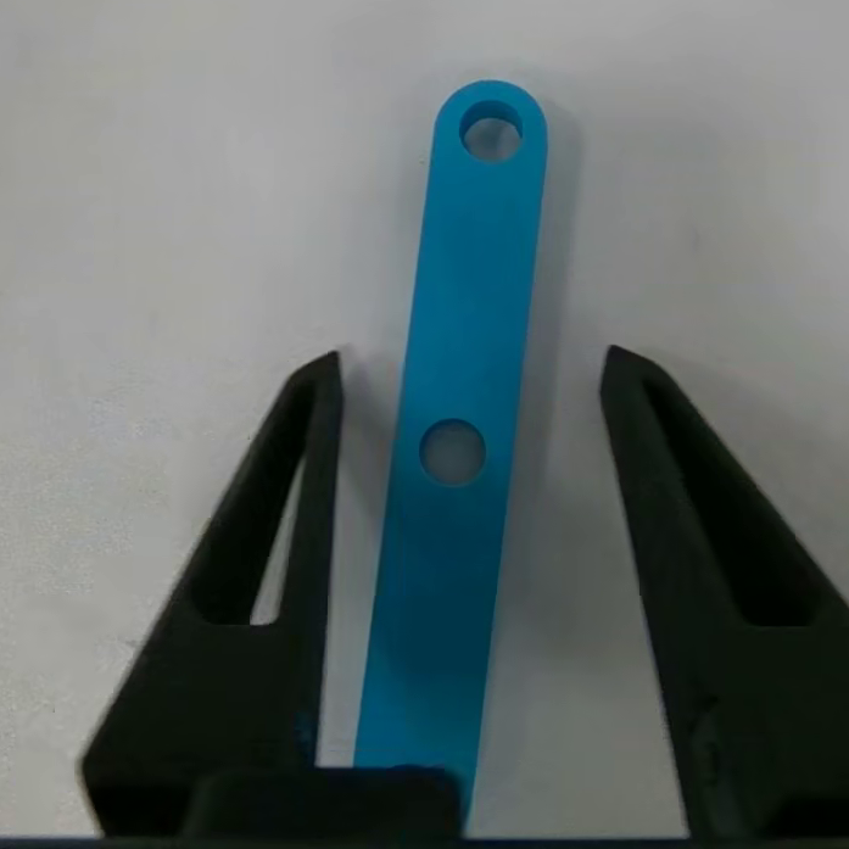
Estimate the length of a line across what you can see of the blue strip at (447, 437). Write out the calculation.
Physical size ≈ 1.7 cm
Endpoints: (397, 431), (513, 445)
Size in pixels = √((513 − 397)² + (445 − 431)²) = 117 px
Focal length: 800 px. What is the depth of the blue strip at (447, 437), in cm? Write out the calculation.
Distance = focal length × physical size / size in pixels = 800 × 1.7 / 117 = 11.6 cm
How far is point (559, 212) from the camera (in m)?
0.123
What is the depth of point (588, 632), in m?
0.117
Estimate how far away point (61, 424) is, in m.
0.123
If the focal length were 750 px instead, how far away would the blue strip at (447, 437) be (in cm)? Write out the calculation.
Distance = focal length × physical size / size in pixels = 750 × 1.7 / 117 = 10.9 cm
